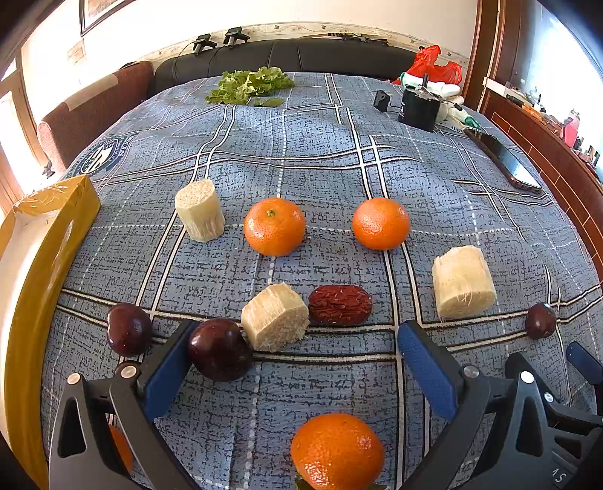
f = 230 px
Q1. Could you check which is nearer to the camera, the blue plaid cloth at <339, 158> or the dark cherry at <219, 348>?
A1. The dark cherry

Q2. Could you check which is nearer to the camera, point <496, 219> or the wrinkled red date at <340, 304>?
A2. The wrinkled red date at <340, 304>

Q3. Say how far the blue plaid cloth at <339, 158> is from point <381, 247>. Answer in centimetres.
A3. 10.6 centimetres

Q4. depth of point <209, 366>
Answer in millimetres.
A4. 83 millimetres

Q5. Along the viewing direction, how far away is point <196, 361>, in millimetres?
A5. 84 millimetres

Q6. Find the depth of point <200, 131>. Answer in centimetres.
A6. 24.6 centimetres

